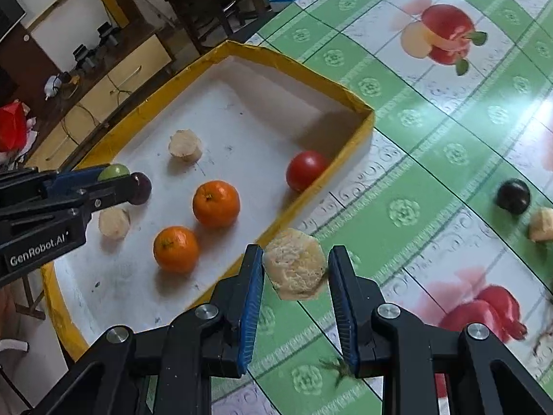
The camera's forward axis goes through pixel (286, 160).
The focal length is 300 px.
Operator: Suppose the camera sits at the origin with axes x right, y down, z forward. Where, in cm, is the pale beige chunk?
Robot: (0.2, 3.3, 11.0)
